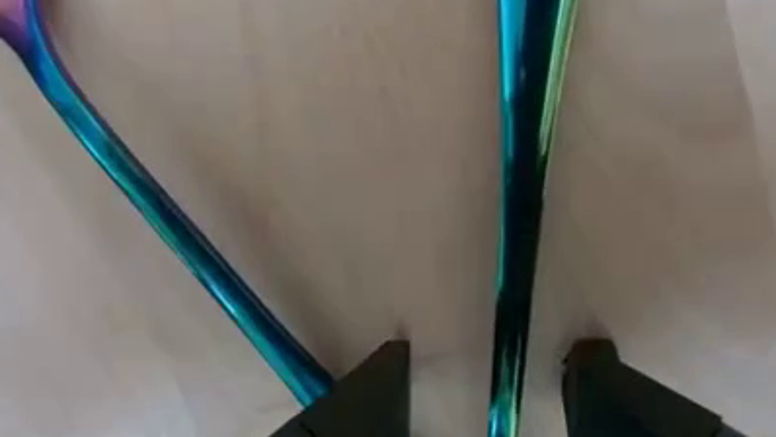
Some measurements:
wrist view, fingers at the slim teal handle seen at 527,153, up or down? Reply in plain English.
In the picture, up.
